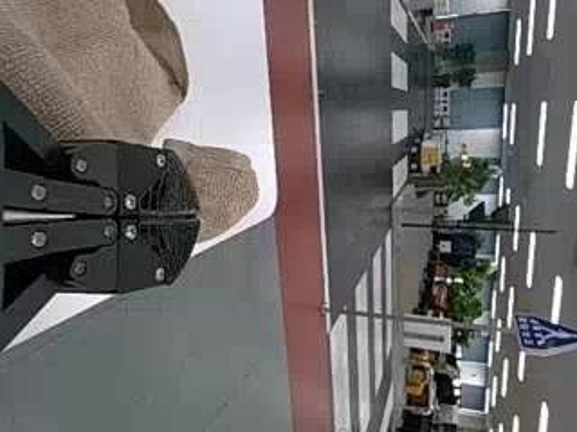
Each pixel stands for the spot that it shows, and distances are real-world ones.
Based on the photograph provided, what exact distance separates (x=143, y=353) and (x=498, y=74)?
15.337m

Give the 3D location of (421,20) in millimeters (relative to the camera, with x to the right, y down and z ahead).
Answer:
(3594, -5307, 10210)

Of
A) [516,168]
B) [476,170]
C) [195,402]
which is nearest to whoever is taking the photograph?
[195,402]

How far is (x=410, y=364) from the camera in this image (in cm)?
821.9

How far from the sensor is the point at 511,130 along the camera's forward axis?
448.90 inches

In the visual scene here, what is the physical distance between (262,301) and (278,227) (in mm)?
483

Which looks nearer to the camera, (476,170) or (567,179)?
(567,179)

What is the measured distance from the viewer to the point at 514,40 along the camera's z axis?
37.094 ft

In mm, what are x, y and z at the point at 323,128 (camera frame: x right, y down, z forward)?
(307, -745, 3321)

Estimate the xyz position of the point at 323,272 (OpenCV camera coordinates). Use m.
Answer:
(0.318, 0.499, 3.437)

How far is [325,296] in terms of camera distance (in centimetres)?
348.9

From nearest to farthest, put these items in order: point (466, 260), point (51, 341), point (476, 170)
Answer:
point (51, 341)
point (476, 170)
point (466, 260)

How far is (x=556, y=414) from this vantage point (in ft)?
18.627

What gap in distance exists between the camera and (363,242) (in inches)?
188.94

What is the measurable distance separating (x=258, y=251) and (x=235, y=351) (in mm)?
561

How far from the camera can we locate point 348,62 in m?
3.981

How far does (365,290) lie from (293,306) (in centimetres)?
231.8

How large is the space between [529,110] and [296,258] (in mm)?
8736

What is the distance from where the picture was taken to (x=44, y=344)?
1.151 m

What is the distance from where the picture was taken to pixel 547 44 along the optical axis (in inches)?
277.87

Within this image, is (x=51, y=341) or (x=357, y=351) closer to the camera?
(x=51, y=341)

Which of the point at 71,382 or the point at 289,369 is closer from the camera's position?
the point at 71,382

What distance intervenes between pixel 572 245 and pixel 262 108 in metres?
6.118
